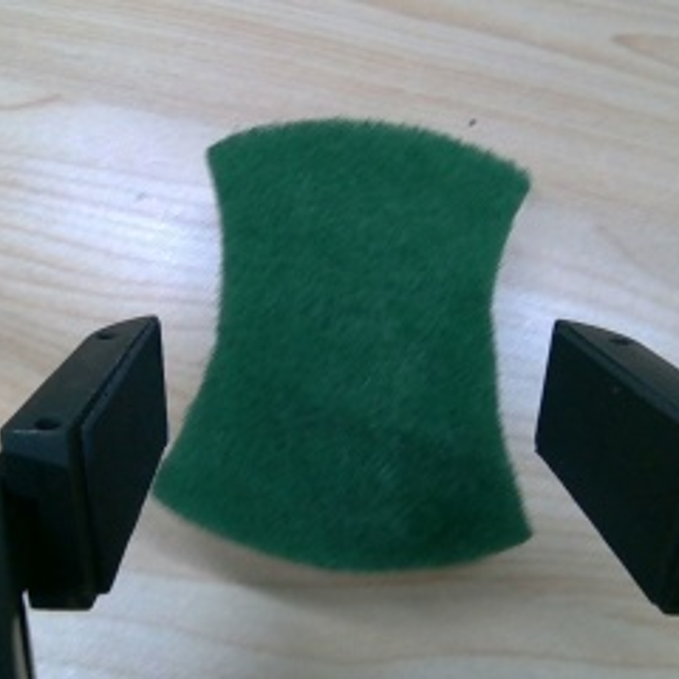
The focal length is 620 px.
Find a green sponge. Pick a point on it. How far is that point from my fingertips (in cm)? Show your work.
Where the fingertips would meet: pixel (350, 375), depth ≈ 11.2 cm
Green sponge: pixel (338, 465), depth ≈ 12.3 cm
Forward = object depth - fingertip depth = 12.3 - 11.2 = 1.1 cm
Right of the fingertips ≈ -0.2 cm
Down from the fingertips ≈ 1.9 cm
Straight-line distance = sqrt(forward^2 + right^2 + down^2) = sqrt(1.1^2 + (-0.2)^2 + 1.9^2) = 2.2 cm
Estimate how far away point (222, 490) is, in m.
0.12
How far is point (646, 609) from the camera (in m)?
0.14
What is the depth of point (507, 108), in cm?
17.5
